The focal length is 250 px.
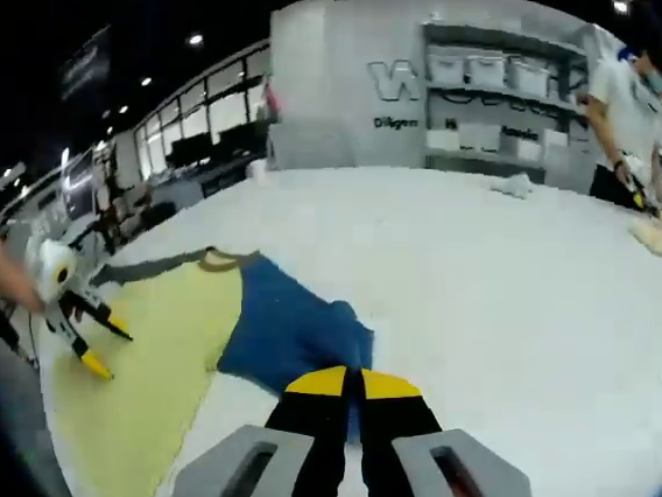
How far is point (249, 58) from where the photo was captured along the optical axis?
2.873 meters

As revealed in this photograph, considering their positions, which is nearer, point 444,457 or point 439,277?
point 444,457

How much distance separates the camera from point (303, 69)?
2108 millimetres

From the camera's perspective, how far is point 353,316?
0.820ft

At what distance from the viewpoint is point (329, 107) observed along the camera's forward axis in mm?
2240

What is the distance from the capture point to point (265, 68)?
2.897m

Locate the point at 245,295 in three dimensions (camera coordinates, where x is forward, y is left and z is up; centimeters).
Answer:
(30.6, 11.3, -6.1)

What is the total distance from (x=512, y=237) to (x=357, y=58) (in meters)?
2.589

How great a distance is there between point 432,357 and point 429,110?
98.31 inches

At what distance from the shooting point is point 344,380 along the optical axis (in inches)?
3.60

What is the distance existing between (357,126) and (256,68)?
6.945ft

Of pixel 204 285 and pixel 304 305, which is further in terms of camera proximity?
pixel 204 285

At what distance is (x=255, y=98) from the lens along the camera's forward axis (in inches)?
125.97

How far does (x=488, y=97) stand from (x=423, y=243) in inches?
93.68

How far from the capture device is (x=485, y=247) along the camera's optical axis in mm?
337

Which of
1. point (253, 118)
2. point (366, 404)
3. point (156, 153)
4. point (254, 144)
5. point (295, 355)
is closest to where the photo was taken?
point (366, 404)

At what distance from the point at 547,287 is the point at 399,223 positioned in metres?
0.285

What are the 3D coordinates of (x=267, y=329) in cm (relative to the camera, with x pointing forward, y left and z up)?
(24.7, 6.8, -8.5)

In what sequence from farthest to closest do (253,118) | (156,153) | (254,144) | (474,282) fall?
(156,153) > (253,118) > (254,144) > (474,282)

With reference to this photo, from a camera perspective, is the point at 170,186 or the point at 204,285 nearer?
the point at 204,285

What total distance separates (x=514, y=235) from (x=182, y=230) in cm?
78.8

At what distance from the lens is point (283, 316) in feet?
0.863

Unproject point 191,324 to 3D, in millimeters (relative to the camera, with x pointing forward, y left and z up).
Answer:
(268, 178, -94)
